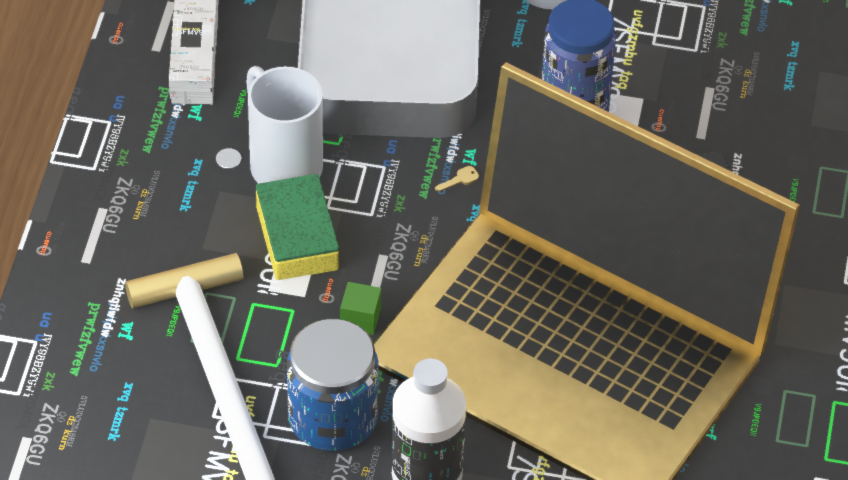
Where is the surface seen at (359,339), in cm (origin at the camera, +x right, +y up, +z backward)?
(-5.9, -9.1, -307.1)

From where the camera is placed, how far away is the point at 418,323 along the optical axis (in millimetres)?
3198

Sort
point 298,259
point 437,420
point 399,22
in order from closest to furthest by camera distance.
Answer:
point 437,420, point 298,259, point 399,22

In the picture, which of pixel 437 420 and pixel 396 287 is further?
pixel 396 287

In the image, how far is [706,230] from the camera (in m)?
3.127

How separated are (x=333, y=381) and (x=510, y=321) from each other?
0.769 feet

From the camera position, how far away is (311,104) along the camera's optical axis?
3293mm

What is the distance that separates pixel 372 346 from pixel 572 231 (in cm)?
26.9

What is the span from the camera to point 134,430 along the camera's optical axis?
10.269ft

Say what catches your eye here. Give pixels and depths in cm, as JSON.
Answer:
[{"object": "key", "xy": [460, 177], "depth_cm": 332.3}, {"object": "hammer", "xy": [209, 346], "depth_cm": 316.0}]

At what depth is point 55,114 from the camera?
13.886ft

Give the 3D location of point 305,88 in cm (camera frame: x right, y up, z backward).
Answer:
(-11.6, 14.8, -328.2)

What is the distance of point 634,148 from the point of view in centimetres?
311.7

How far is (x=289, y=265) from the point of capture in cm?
322.6

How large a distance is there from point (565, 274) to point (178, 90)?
441mm

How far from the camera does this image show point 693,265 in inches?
124.52

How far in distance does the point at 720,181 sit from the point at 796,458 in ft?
0.886

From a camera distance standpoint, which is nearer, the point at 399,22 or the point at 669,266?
the point at 669,266
